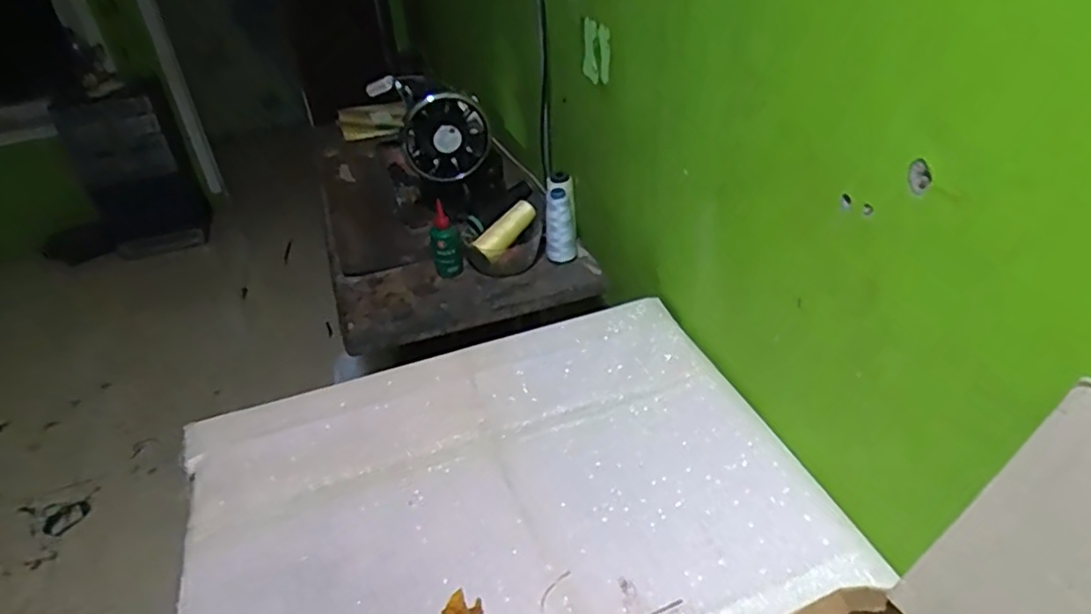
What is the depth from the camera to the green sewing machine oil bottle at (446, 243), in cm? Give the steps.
Opposite edges: (438, 199), (450, 278)
Physical size parallel to the image plane ≈ 12.0 cm
Size in pixels = √((450 − 438)² + (278 − 199)²) = 80 px
Focal length ≈ 670 px
Distance = focal length × physical size / size in pixels = 670 × 12.0 / 80 = 100.5 cm
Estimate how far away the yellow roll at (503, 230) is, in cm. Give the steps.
Opposite edges: (481, 253), (534, 206)
Physical size parallel to the image plane ≈ 10.8 cm
Size in pixels = √((534 − 481)² + (253 − 206)²) = 71 px
Distance = focal length × physical size / size in pixels = 670 × 10.8 / 71 = 101.9 cm
